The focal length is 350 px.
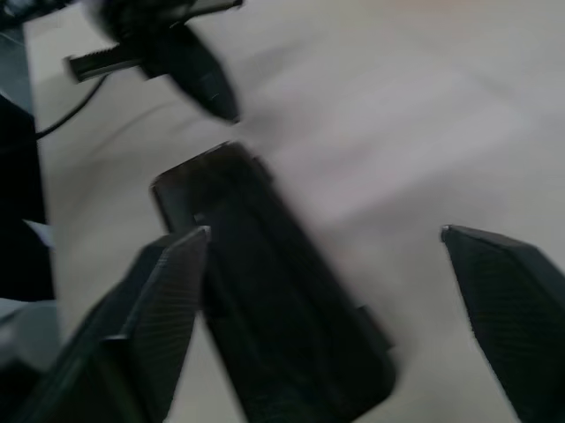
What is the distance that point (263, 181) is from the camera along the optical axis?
25.5 cm

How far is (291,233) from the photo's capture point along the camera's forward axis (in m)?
0.229

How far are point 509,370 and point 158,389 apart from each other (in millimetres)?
71

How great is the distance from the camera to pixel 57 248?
0.278 meters

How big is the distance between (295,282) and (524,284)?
0.148 meters

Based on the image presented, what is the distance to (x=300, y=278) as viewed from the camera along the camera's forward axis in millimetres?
208

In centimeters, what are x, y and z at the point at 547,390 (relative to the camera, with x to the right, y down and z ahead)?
(4.9, 3.3, 6.3)

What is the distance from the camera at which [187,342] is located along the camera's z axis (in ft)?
0.265

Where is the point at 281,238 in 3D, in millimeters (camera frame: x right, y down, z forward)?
(2, 18, 227)

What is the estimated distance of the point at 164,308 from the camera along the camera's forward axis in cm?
6.7

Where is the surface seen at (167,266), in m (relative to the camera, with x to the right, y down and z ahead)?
(-0.022, 0.011, 0.070)

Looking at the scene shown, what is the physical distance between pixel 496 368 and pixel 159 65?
0.791 feet

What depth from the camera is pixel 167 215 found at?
25.6 centimetres

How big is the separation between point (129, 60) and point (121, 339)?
23.5 centimetres

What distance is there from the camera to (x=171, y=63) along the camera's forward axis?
0.742ft

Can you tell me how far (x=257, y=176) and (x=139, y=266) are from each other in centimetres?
19.3

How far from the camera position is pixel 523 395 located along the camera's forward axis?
6.8 cm

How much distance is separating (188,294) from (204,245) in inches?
0.77
